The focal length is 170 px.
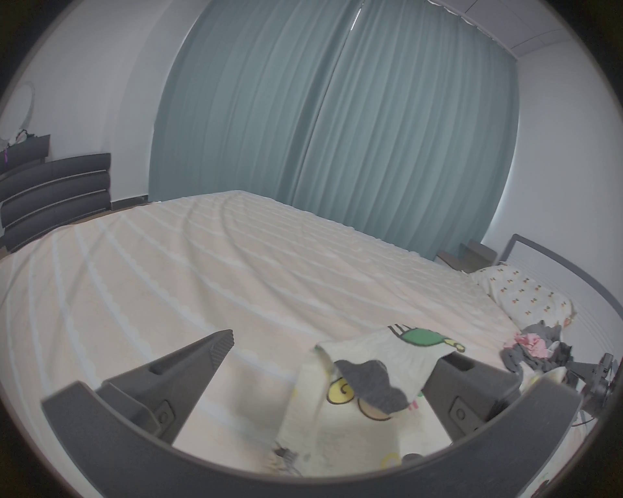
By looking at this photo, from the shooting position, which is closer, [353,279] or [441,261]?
[353,279]

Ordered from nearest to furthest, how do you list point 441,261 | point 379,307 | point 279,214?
point 379,307 → point 279,214 → point 441,261

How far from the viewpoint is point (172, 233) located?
0.346 m

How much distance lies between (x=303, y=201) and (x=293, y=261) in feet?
2.901

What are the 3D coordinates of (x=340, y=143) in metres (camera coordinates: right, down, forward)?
(0.210, -0.728, 1.035)

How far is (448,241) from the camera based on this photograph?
123.3 centimetres

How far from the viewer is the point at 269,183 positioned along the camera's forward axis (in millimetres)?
1200

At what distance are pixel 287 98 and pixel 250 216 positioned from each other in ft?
3.294

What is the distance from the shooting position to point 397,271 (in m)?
0.570

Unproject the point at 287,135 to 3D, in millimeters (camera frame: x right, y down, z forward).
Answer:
(-157, -807, 1051)

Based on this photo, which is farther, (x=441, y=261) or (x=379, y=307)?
(x=441, y=261)

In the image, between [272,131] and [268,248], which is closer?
[268,248]

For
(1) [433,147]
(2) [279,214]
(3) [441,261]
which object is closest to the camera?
(2) [279,214]

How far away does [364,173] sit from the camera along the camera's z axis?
1.089 meters

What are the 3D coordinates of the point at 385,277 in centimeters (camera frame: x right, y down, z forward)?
(23.4, 8.8, 48.9)

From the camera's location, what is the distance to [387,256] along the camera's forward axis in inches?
27.51

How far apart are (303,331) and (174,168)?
73.23 inches

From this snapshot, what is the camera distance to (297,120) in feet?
3.251

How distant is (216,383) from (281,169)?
1223 millimetres

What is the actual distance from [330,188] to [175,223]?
99.6 cm

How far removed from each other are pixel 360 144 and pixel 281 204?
688mm

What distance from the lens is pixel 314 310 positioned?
28.5 centimetres

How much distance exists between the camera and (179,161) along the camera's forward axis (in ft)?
3.974
